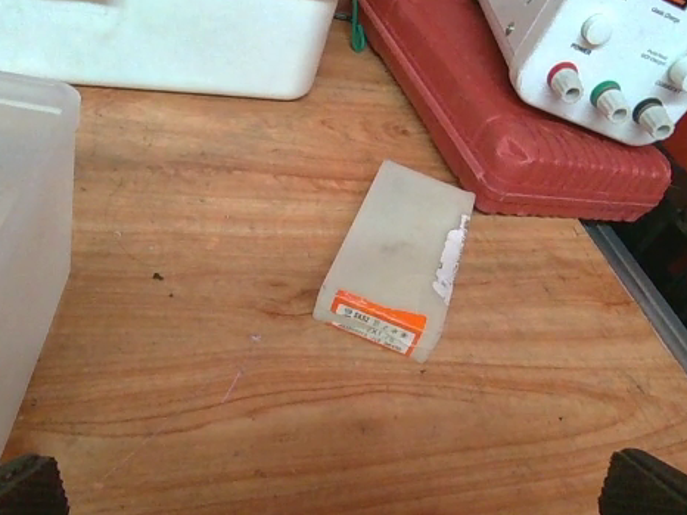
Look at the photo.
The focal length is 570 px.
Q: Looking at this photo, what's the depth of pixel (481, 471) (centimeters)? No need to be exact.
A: 19 centimeters.
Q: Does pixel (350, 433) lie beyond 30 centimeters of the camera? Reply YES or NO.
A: NO.
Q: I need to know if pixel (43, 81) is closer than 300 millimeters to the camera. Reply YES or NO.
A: YES.
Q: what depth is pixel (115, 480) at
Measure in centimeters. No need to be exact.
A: 16 centimeters.
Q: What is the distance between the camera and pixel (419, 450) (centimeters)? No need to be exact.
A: 19 centimeters.
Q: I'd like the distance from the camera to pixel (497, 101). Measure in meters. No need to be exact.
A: 0.30 meters.
